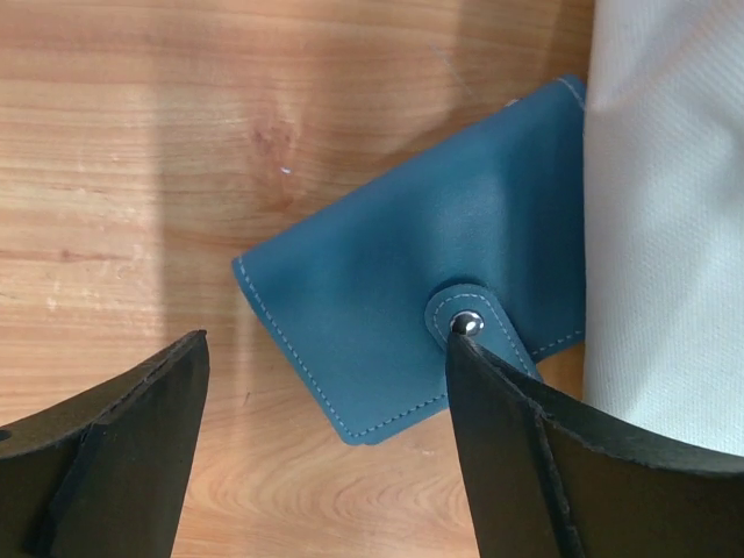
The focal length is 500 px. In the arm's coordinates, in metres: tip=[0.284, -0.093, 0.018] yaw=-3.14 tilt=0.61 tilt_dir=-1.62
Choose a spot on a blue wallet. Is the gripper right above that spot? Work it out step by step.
Blue wallet: pixel (450, 243)
Going straight down, the gripper lands at: (326, 342)
Offset right in the image ~ 0.032 m
Offset up in the image ~ 0.032 m
Image right, in the arm's axes = (cos(yaw), sin(yaw)) = (cos(-3.14), sin(-3.14)) = (-1.000, -0.002)
Image up, in the arm's axes = (-sin(yaw), cos(yaw)) = (0.002, -1.000)
Move = offset right * image right + offset up * image up = 0.032 * (-1.000, -0.002) + 0.032 * (0.002, -1.000) = (-0.032, -0.032) m
Goal = tip + move = (0.284, -0.093) + (-0.032, -0.032) = (0.252, -0.125) m
Length of the move = sqrt((-0.032)**2 + (-0.032)**2) = 0.045 m
Lined up (within 0.02 m)? 0.045 >= 0.02, so no
